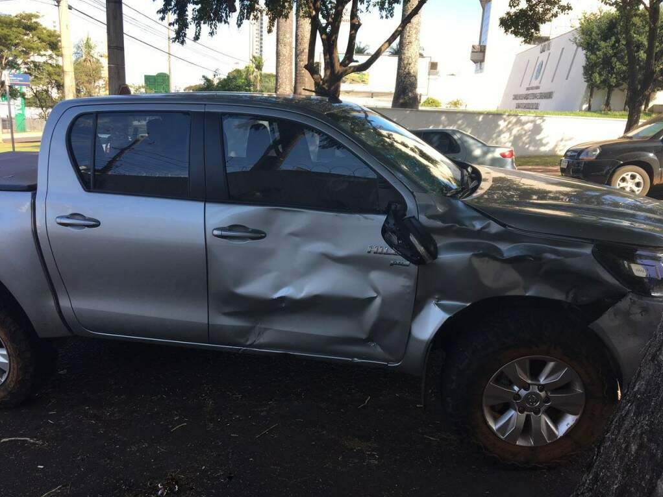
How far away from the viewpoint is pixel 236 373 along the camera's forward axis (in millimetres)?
3957

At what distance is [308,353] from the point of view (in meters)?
3.06

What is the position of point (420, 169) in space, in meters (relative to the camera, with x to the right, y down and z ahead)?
(0.51, -0.45, 3.25)

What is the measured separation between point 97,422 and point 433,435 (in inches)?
77.3

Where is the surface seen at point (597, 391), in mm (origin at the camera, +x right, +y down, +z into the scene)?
(1274, 685, 2716)

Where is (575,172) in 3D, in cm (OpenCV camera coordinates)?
(484, -152, 1128)

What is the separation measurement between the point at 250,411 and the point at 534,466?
64.1 inches

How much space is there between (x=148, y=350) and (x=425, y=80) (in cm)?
6161

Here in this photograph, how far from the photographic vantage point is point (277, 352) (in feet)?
10.2

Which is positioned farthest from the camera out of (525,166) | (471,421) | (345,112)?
(525,166)

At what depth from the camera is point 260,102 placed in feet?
10.5

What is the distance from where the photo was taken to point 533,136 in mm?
21511

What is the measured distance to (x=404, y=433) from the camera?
10.6ft

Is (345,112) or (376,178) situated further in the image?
(345,112)

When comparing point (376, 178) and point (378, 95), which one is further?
point (378, 95)

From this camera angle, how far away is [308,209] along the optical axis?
296cm

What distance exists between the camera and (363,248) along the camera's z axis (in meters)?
2.87

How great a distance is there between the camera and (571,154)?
1176cm

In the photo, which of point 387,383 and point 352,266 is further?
point 387,383

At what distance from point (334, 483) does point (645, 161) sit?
10.0 m

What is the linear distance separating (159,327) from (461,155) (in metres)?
8.68

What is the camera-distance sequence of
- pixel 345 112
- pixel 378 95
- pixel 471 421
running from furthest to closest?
pixel 378 95 → pixel 345 112 → pixel 471 421

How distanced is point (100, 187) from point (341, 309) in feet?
5.06
